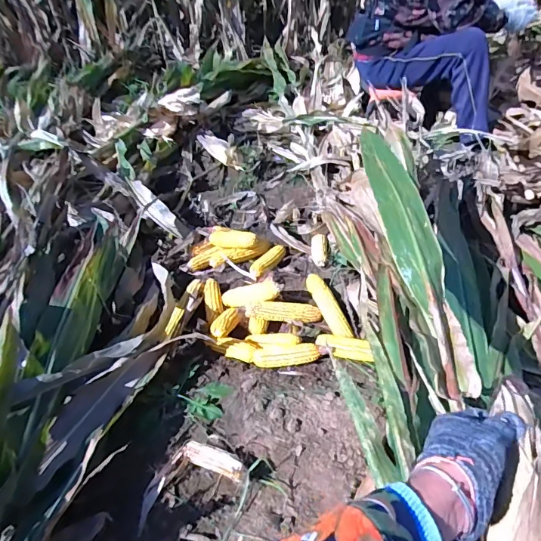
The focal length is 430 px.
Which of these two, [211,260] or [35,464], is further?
[211,260]

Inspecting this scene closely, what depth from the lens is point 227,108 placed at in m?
2.53

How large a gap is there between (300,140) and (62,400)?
65.13 inches

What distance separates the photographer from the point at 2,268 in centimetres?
140.6

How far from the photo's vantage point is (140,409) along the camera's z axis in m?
0.93

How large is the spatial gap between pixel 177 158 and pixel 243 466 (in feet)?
4.95

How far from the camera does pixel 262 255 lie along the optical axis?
1429 mm

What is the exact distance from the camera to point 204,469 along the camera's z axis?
34.05 inches

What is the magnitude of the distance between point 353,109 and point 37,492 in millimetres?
2080

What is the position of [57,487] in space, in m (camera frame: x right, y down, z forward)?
(-0.384, 0.391, 0.764)

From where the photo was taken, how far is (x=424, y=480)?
1.130 ft

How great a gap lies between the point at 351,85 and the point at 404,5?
53.0 centimetres

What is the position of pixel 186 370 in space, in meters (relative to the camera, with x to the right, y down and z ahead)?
(-0.202, 0.240, 1.019)

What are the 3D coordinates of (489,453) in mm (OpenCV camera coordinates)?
(186, 155, 360)

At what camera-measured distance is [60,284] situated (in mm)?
1187

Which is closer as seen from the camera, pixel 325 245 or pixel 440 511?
pixel 440 511

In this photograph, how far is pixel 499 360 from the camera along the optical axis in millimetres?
911

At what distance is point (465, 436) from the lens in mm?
373

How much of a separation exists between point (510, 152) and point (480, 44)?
1.395 feet

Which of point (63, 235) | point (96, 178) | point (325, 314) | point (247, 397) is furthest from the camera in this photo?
point (96, 178)

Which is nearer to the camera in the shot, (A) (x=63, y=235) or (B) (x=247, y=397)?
(B) (x=247, y=397)

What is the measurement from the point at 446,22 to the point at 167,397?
172.8cm

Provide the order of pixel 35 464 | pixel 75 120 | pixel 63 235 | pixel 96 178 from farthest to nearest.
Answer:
pixel 75 120
pixel 96 178
pixel 63 235
pixel 35 464
